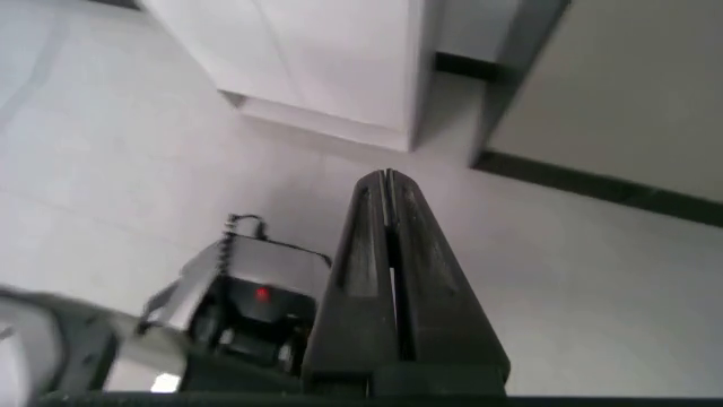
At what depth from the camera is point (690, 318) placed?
1.007 metres

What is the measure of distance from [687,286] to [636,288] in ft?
0.415

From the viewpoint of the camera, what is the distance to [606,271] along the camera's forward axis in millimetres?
1028

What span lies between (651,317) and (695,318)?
4.54 inches

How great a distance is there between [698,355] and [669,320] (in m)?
0.120

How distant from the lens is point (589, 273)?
1.033 metres

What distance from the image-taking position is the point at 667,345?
1.011 metres

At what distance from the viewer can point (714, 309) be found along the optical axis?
1003 mm

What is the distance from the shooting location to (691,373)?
3.284 ft

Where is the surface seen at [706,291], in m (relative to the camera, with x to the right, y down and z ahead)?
(0.965, 0.249, 1.005)

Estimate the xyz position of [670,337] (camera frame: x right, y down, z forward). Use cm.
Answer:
(87.0, 37.9, 101.0)

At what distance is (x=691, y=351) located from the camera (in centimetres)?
100.5

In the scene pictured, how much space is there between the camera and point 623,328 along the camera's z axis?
1.023 m
